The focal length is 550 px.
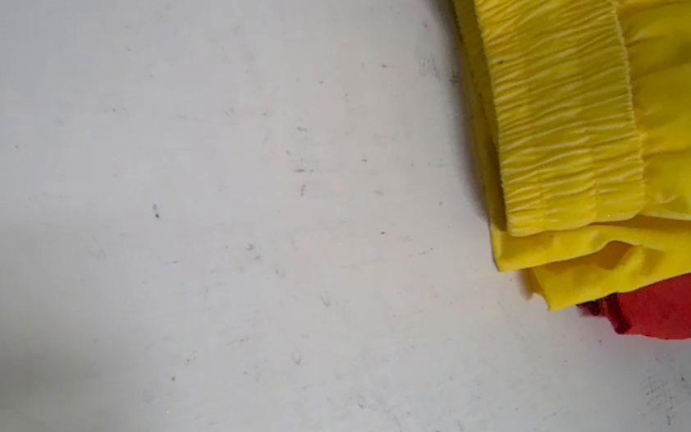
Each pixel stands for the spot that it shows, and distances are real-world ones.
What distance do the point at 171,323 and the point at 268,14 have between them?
4.62 inches

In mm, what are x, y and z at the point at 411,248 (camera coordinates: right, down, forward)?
(23, 13, 238)

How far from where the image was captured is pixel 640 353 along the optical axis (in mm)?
396

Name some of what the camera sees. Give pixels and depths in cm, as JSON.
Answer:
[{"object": "yellow waistband", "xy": [541, 57], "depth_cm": 28.3}]

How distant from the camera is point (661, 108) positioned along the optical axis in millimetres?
269

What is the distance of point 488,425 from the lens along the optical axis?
0.247 m

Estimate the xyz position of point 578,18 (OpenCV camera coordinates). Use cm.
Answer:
(8.9, -7.4, 28.0)

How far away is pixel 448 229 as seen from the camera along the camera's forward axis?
0.264 meters

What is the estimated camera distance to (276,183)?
0.616 ft

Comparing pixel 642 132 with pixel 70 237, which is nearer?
pixel 70 237

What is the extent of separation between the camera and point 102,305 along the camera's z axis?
126mm

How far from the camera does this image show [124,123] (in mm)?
146

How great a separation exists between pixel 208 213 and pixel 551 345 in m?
0.210

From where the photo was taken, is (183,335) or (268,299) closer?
(183,335)

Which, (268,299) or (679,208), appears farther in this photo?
(679,208)

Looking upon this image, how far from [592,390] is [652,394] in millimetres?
83

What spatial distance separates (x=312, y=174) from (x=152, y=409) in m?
0.101

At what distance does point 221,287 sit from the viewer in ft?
0.515
